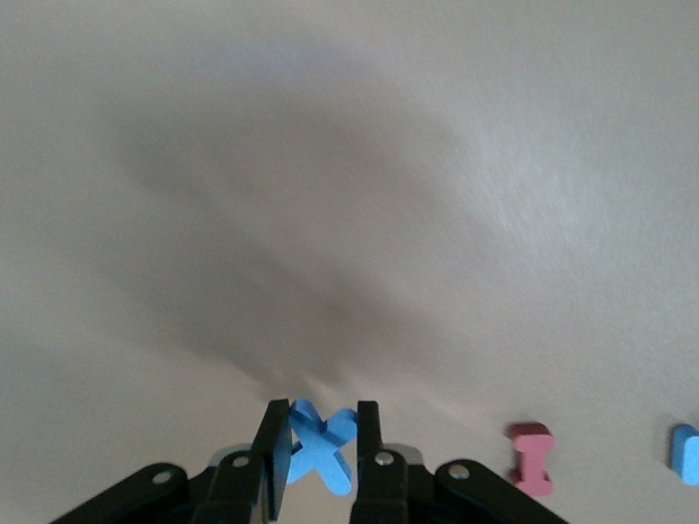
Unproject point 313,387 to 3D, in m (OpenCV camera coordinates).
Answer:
(-0.015, 0.053, 0.186)

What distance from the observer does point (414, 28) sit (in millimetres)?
148

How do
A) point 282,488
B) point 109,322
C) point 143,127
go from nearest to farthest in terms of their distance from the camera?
point 282,488, point 143,127, point 109,322

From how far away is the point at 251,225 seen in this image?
6.73 inches

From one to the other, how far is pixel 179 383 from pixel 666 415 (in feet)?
0.67

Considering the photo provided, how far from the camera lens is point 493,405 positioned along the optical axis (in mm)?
181

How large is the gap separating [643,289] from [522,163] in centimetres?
6.8

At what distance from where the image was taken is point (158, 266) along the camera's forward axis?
0.585 ft

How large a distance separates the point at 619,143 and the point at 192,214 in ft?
0.53

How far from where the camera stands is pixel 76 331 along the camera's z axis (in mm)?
189

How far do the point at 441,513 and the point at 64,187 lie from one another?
17.7cm

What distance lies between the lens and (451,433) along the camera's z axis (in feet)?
0.61

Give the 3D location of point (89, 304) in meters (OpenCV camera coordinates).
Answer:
(-0.111, 0.018, 0.185)

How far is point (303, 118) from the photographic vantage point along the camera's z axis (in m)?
0.16

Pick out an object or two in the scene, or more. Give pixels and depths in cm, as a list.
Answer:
- small blue foam X-shaped letter (320, 446): 16.6 cm

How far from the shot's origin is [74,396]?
19.7cm

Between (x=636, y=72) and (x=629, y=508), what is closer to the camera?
(x=636, y=72)
